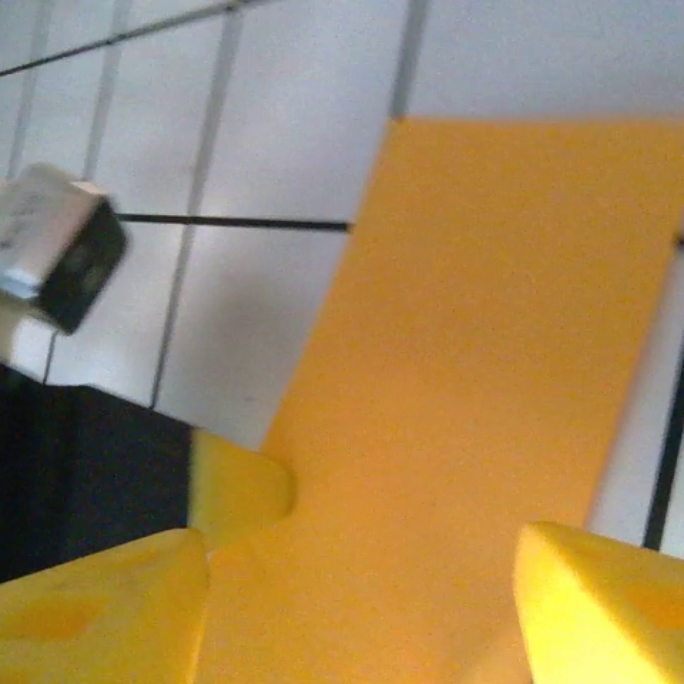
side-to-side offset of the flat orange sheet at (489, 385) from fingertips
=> Close to 3.9 centimetres to the right.
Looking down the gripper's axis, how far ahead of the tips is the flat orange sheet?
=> 7.2 centimetres more.
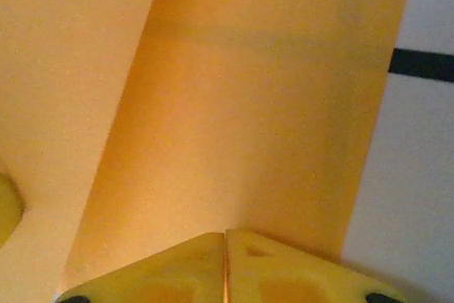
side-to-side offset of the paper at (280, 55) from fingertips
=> Close to 1.0 centimetres to the right.
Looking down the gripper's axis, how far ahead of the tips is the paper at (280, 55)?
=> 0.6 centimetres more.
